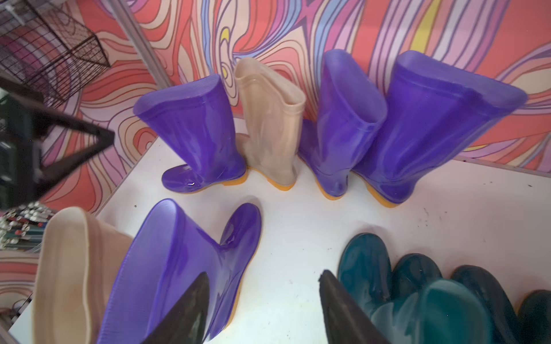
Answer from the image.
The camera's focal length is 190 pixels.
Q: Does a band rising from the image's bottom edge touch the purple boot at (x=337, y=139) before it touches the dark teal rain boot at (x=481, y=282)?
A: No.
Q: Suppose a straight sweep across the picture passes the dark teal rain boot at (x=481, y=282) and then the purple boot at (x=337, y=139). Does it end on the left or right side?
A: Left.
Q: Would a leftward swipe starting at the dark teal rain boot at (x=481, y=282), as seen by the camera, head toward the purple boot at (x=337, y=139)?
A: Yes.
